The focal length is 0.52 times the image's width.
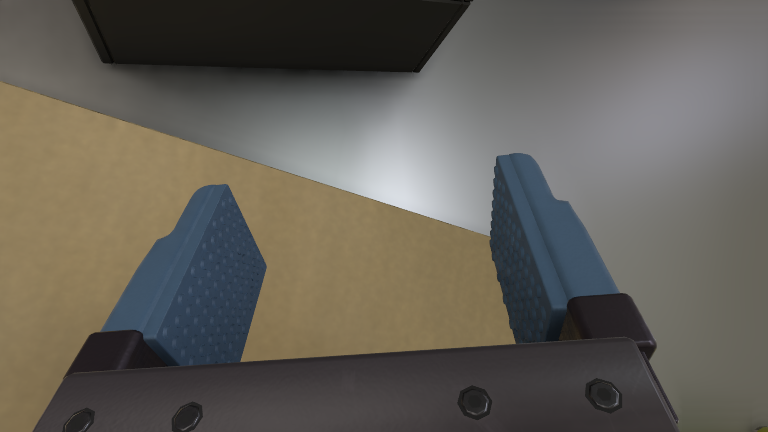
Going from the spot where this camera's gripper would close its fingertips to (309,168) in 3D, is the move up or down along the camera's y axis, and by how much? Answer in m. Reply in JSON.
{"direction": "up", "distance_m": 0.030}

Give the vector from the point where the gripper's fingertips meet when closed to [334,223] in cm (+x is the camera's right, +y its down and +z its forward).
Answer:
(-2.5, 0.4, 11.9)

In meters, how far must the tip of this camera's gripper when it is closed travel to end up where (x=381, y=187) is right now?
0.14

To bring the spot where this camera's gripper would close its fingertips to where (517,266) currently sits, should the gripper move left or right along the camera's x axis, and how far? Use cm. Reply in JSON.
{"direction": "right", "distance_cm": 3.7}

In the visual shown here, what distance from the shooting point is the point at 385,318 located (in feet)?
0.81

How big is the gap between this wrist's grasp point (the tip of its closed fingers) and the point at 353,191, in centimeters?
13.5

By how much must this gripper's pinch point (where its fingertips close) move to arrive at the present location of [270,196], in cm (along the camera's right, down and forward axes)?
(-6.1, -1.2, 11.0)

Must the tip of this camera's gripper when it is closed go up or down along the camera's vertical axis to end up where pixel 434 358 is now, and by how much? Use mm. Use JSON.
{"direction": "down", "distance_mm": 22}

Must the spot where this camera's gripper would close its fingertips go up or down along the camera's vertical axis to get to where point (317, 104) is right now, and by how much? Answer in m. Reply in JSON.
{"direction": "up", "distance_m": 0.074}

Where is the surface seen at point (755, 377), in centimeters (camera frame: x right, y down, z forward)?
(31.6, 13.7, 35.0)

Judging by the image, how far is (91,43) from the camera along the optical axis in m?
0.23

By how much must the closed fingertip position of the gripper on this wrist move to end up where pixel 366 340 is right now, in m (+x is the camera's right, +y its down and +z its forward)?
(-0.005, 0.072, 0.109)

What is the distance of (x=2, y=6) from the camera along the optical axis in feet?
0.72

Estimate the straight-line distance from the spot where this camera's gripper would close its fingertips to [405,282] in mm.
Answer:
134

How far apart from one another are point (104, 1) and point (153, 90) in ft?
0.18

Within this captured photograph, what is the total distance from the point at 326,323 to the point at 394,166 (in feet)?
0.37

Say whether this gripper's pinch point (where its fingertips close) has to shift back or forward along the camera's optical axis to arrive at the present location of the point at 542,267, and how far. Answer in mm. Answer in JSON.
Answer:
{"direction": "back", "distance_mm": 47}

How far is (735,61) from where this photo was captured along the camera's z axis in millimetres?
461

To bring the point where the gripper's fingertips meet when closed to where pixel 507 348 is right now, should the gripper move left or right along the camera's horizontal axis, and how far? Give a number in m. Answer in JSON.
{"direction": "right", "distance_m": 0.024}

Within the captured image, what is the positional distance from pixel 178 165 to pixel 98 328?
0.09 metres
